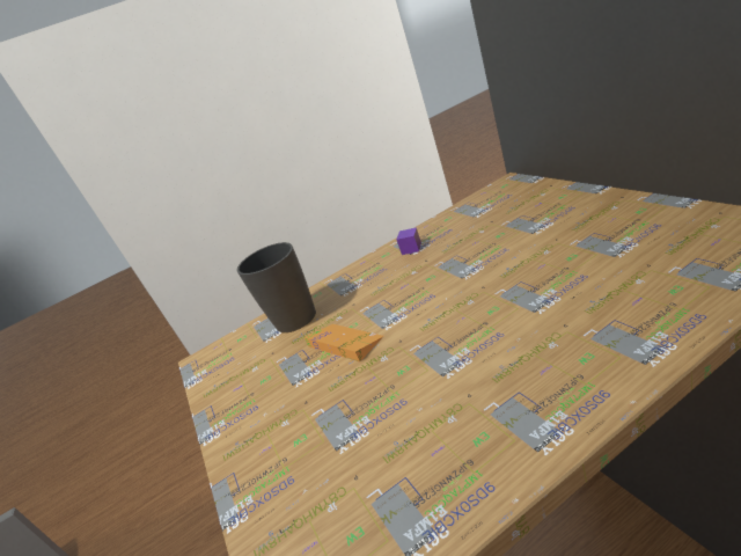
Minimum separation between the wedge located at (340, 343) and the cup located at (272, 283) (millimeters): 47
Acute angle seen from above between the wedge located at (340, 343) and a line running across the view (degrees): 40
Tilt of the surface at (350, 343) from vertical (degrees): 73
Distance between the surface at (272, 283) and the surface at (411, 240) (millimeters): 269
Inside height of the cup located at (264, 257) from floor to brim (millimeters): 120
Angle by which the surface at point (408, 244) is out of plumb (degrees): 0
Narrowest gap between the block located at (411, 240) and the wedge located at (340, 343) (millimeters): 203
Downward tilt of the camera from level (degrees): 27
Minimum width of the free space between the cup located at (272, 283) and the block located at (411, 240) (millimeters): 184
